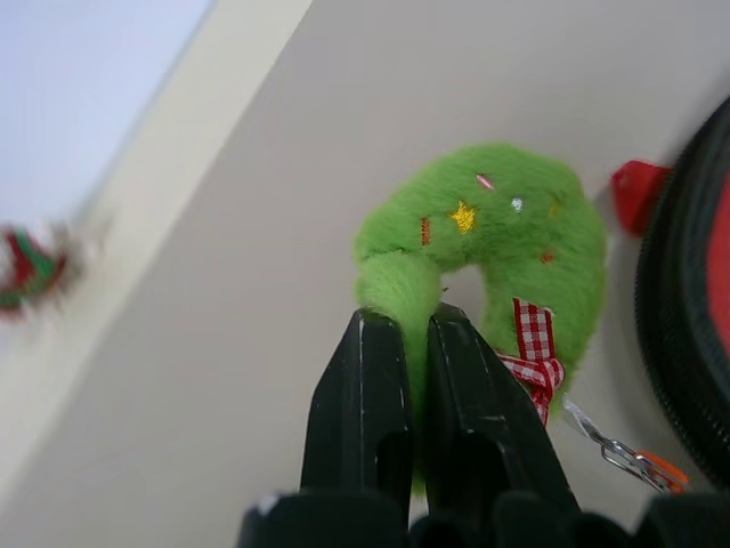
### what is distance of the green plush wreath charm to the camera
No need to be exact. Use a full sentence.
From where the picture was taken, the green plush wreath charm is about 10cm away.

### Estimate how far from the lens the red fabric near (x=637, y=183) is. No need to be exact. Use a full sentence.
The distance between the camera and the red fabric near (x=637, y=183) comes out to 15cm.

